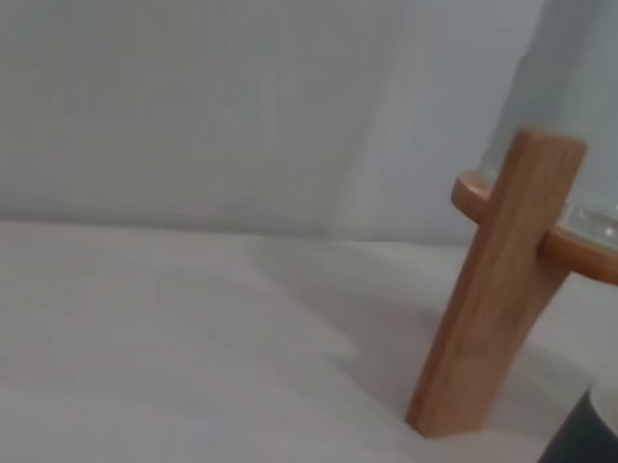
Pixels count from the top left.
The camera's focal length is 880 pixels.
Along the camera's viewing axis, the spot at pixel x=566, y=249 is 37 centimeters out.
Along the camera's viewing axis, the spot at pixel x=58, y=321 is 39 centimeters out.
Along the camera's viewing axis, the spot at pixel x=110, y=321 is 40 centimeters out.
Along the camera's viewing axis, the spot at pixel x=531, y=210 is 37 centimeters out.
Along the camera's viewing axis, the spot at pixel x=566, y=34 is 40 centimeters out.
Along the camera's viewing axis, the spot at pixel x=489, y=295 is 38 centimeters out.
